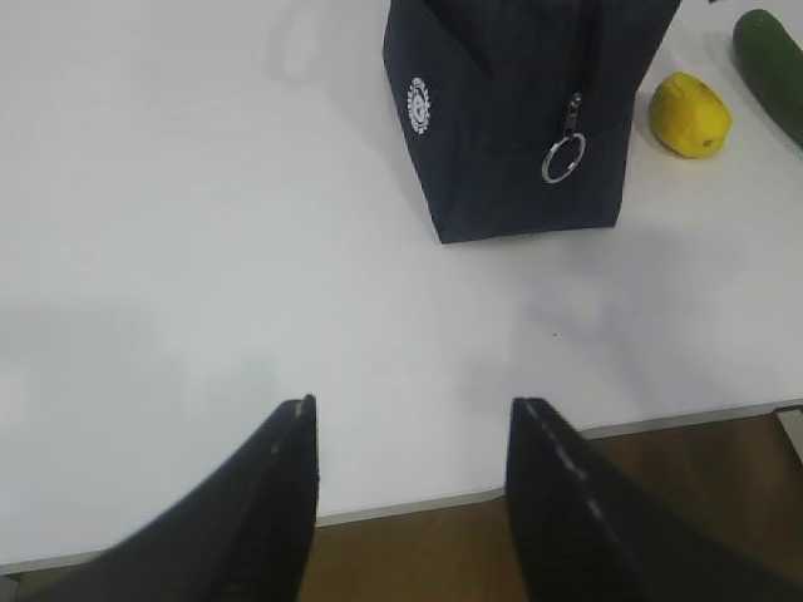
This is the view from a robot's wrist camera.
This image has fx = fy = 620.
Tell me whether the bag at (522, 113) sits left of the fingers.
no
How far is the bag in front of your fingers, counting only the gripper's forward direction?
22.5 centimeters
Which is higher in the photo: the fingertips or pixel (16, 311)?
pixel (16, 311)
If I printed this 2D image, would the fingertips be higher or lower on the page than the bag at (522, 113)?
lower
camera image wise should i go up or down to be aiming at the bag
up
